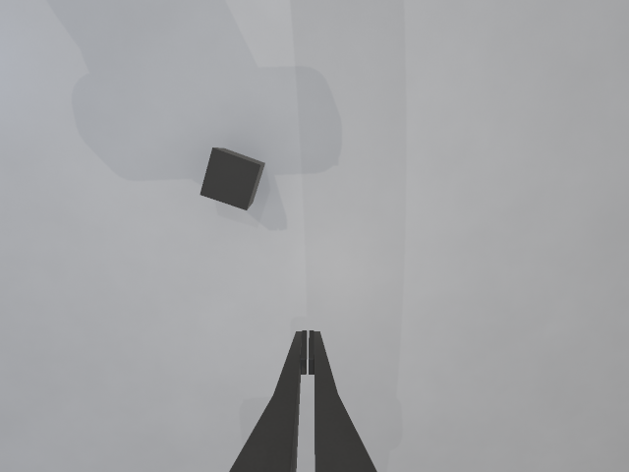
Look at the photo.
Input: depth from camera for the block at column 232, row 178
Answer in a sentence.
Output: The range from the camera to the block at column 232, row 178 is 17.6 cm.
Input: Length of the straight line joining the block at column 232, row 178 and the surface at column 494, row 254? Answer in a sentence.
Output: The 3D distance between the block at column 232, row 178 and the surface at column 494, row 254 comes to 19.7 cm.
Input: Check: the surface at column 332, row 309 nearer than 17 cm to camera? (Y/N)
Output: N
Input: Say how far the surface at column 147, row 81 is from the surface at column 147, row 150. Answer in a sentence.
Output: The segment joining the surface at column 147, row 81 and the surface at column 147, row 150 has a length of 4.1 cm.
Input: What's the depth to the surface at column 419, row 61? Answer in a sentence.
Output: The distance between the camera and the surface at column 419, row 61 comes out to 19.1 cm.
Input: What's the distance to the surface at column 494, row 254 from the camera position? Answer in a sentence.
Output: The surface at column 494, row 254 is at a depth of 23.0 cm.
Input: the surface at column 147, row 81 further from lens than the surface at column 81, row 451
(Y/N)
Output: N
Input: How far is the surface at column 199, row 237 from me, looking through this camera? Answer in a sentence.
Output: The surface at column 199, row 237 is at a depth of 21.2 cm.
